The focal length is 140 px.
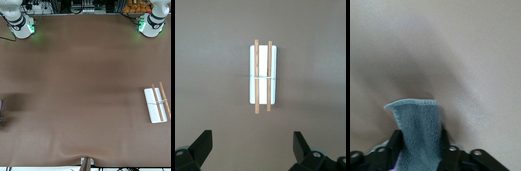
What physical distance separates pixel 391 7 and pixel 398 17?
0.013 metres

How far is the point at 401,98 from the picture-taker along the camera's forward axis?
0.473 ft

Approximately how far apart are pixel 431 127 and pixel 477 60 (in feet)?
0.266

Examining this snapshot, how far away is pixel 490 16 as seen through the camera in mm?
142

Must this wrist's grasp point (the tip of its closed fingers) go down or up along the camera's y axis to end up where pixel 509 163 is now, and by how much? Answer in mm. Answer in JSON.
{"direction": "down", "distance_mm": 22}

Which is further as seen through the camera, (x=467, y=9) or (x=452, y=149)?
(x=467, y=9)

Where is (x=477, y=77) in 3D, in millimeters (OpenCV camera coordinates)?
(43, -9, 144)

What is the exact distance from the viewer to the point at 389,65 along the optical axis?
0.470 ft

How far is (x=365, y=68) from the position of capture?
0.470ft

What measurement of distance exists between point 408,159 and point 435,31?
0.431 feet

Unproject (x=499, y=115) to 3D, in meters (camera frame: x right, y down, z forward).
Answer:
(0.067, 0.032, 0.146)

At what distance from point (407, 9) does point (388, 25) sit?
25mm

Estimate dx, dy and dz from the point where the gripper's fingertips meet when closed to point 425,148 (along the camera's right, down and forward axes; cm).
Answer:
(0.8, 0.1, -2.9)

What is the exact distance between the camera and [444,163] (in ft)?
0.293

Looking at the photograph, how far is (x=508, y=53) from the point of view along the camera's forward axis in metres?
0.143

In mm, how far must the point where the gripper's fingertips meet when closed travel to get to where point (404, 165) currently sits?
36

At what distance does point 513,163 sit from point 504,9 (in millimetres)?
160

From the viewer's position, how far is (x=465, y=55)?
0.470ft

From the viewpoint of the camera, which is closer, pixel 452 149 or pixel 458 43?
pixel 452 149

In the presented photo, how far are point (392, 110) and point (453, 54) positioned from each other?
87mm

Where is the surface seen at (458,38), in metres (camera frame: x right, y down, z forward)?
(0.023, -0.049, 0.143)

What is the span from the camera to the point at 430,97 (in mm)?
144

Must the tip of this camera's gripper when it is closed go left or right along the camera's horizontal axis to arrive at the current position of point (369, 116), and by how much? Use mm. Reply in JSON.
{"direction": "left", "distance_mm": 53}

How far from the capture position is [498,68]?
0.472ft
